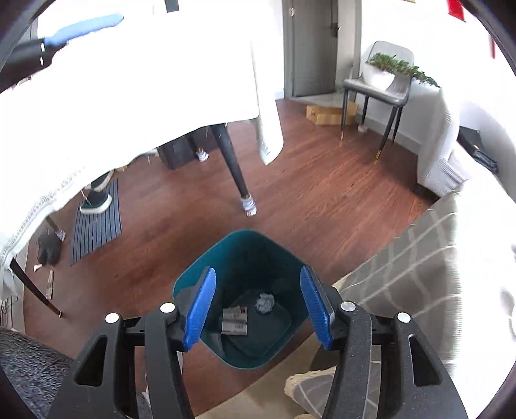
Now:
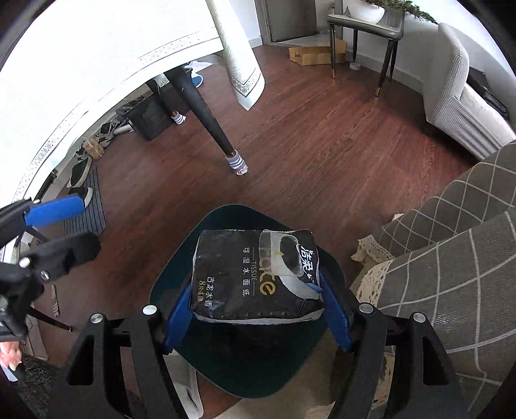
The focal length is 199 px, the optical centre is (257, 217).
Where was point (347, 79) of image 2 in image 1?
[353, 141]
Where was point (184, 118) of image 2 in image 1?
[207, 155]
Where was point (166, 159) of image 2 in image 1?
[186, 189]
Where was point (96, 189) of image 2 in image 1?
[116, 198]
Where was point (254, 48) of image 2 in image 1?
[276, 101]
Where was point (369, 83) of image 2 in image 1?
[372, 146]
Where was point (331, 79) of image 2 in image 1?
[339, 140]
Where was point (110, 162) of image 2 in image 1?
[132, 178]
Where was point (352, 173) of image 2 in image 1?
[342, 225]
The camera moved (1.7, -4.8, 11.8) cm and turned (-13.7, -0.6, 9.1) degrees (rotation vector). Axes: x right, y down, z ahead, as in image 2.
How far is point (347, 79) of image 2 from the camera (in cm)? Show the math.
In image 1: (353, 141)
Lens distortion: too large to triangulate
Depth by eye: about 92.1 cm
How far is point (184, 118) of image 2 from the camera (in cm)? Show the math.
In image 1: (207, 155)
Lens distortion: too large to triangulate
Depth by eye: about 89.4 cm
